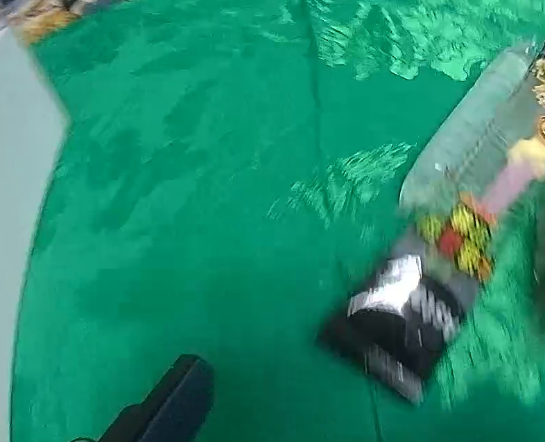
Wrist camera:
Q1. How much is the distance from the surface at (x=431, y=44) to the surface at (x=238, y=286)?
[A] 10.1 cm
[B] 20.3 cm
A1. B

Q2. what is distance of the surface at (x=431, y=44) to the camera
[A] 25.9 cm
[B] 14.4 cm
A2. A

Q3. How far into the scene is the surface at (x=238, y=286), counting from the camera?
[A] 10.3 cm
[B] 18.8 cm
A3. B

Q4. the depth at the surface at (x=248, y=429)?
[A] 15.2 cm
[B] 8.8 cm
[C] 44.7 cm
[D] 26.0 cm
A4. A

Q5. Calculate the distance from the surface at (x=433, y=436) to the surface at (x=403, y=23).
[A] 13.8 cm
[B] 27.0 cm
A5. B

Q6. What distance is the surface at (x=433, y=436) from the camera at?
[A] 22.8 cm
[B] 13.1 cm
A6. B

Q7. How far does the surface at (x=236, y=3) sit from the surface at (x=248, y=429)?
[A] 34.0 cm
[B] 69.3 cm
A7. A

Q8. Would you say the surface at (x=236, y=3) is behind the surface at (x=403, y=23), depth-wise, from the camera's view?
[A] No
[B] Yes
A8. B

